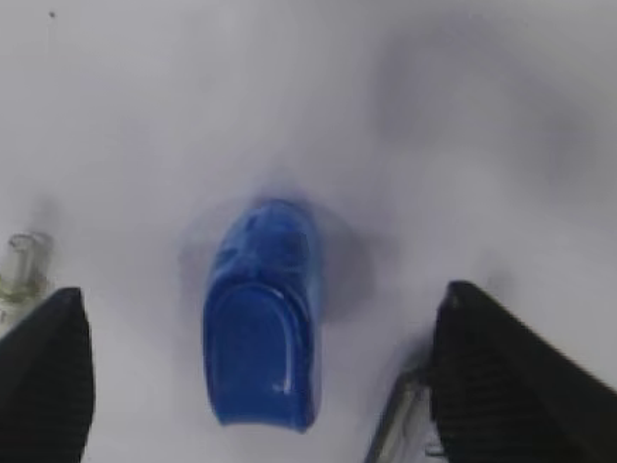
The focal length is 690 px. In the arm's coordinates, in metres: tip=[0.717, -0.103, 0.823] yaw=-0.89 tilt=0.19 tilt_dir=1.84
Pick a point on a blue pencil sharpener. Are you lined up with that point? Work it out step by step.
Blue pencil sharpener: pixel (264, 332)
Where the gripper would land: (258, 305)
Gap right in the picture ≈ 0.002 m
Gap up in the picture ≈ 0.000 m
Picture right, in the arm's axes = (cos(yaw), sin(yaw)) = (cos(-0.89), sin(-0.89)) = (0.629, -0.777)
Picture up, in the arm's axes = (-sin(yaw), cos(yaw)) = (0.777, 0.629)
Move = gap right × picture right + gap up × picture up = 0.002 × (0.629, -0.777) + 0.000 × (0.777, 0.629) = (0.001, -0.002) m
New position = tip + move = (0.717, -0.103) + (0.001, -0.002) = (0.718, -0.105) m
Distance to move = √(0.001² + (-0.002)²) = 0.002 m
Lined up (within 0.02 m)? 0.002 < 0.02, so yes
